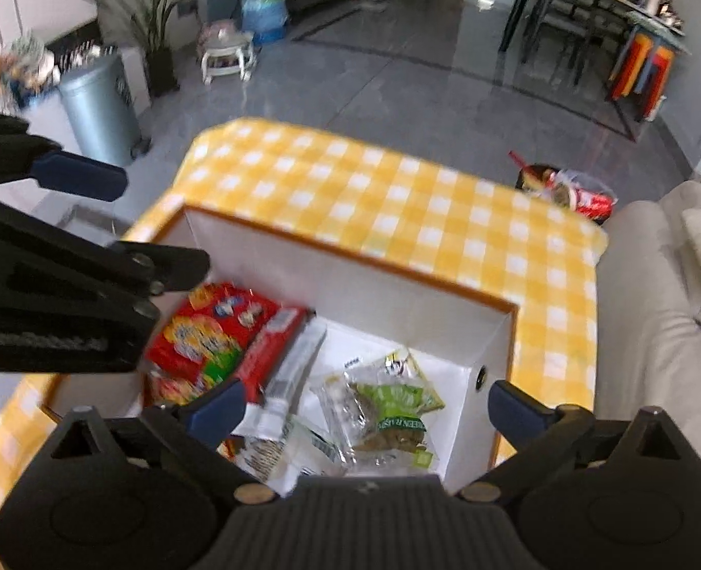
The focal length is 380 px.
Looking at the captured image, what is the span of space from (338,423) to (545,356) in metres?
0.231

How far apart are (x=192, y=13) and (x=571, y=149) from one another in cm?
213.6

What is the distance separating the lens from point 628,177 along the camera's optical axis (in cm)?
137.6

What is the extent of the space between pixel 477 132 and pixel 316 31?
146.4 cm

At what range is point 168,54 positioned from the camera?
4.594 feet

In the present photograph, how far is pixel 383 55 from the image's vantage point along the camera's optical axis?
1875 mm

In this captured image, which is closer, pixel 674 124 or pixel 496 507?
pixel 496 507

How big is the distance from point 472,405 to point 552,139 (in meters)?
1.606

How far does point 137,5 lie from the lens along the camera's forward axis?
1.219m

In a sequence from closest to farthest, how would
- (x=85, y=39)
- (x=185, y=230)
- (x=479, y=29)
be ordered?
(x=185, y=230) < (x=85, y=39) < (x=479, y=29)

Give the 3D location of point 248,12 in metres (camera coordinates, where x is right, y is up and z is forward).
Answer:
(-0.606, 1.569, 1.759)

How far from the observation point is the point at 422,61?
185.5 cm

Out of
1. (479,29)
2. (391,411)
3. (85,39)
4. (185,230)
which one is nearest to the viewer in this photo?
(391,411)

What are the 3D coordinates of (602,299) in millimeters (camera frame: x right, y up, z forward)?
(461, -24, 595)

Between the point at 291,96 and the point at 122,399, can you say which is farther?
the point at 291,96

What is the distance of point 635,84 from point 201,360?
2.697 metres

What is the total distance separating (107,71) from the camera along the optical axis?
2.986 ft

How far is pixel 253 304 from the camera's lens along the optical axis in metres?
0.366

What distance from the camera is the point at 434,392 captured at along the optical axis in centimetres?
33.0

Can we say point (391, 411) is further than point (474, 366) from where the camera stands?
No

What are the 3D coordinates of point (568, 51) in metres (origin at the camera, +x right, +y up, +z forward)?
(1.831, 2.019, 2.452)

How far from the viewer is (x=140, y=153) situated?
47.63 inches

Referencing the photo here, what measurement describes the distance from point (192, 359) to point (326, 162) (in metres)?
0.341
